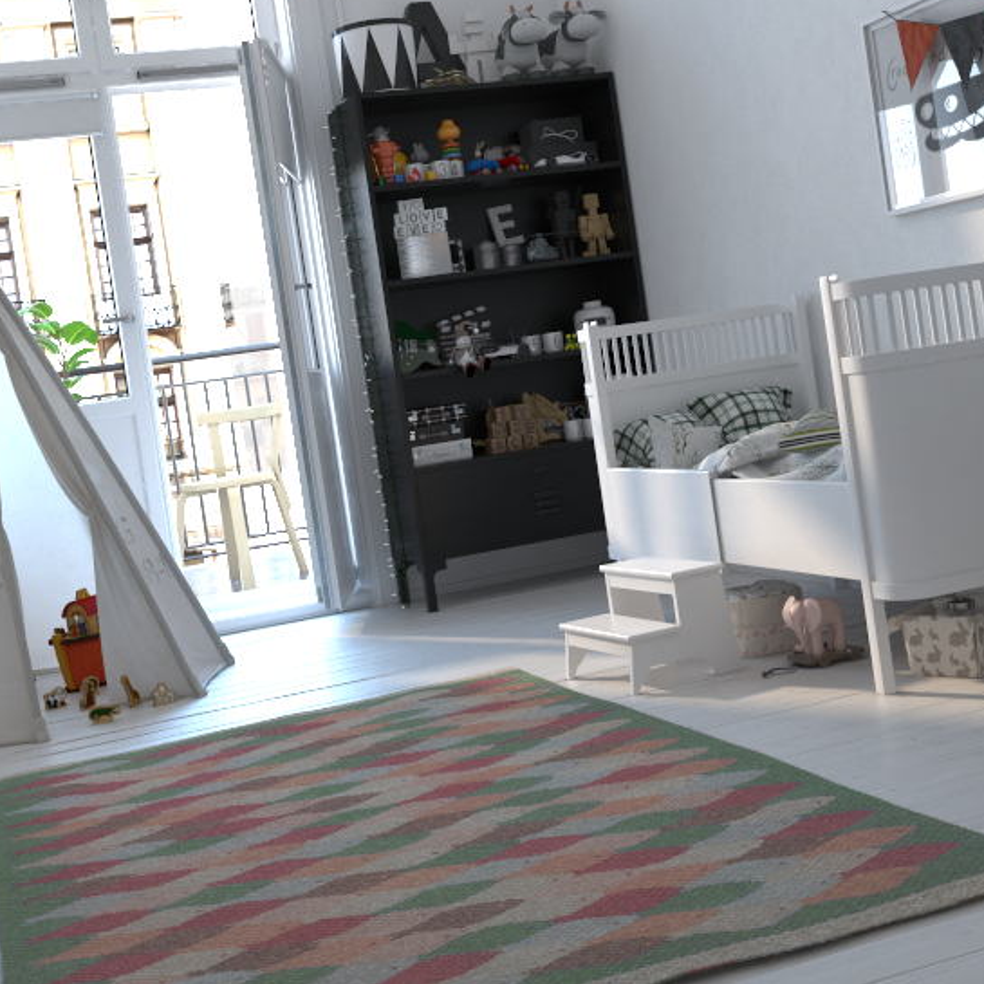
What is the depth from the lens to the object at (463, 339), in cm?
547.5
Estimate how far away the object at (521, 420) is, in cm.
549.6
